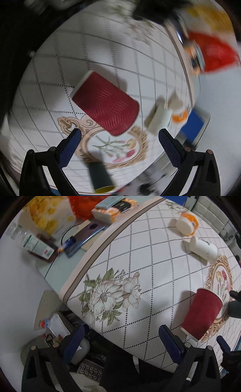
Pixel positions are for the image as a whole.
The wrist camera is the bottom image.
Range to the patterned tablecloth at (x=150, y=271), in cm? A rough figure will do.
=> 22 centimetres.
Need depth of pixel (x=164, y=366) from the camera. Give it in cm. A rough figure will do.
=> 20 centimetres.
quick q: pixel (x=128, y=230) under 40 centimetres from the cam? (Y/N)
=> Y.
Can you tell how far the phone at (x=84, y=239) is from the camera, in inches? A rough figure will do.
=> 10 inches.
